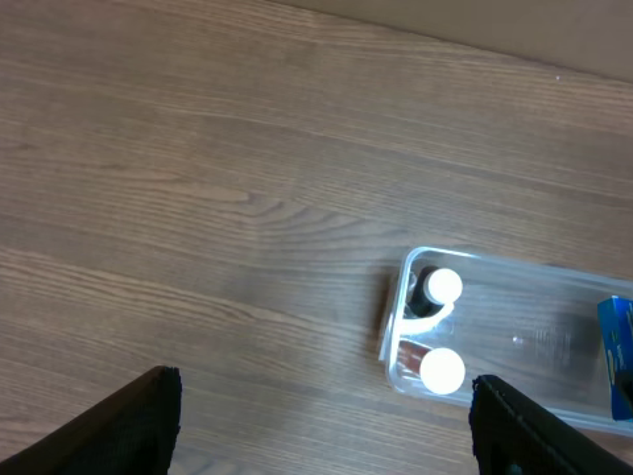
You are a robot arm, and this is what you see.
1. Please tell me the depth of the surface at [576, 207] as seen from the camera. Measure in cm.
Roughly 50.8 centimeters.
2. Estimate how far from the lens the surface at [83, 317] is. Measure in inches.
18.2 inches.
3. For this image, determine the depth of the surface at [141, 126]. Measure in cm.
50.9 centimeters from the camera.
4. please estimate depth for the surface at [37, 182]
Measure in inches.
Its depth is about 19.3 inches.
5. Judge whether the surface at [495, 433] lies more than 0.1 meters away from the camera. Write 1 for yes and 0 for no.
0
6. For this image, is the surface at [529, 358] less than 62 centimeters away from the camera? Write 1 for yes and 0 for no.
1
